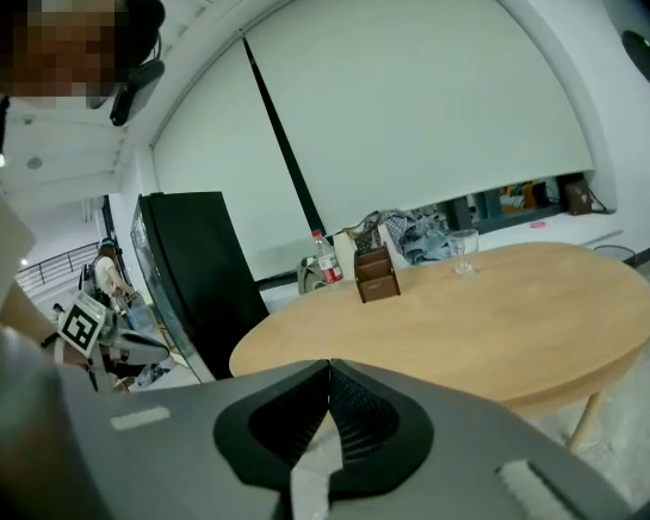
small dark-brown wooden box visible? Reply YES or NO. Answer: YES
Which has the larger distance to the camera, the point at <276, 214> or the point at <445, 212>? Answer: The point at <276, 214>
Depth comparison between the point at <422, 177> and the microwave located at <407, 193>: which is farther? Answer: No microwave in view
Depth ordering question: the point at <210, 270> in front of the point at <233, 360> relative to the camera? Reply YES or NO. Answer: NO
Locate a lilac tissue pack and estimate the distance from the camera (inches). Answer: Can't see any lilac tissue pack
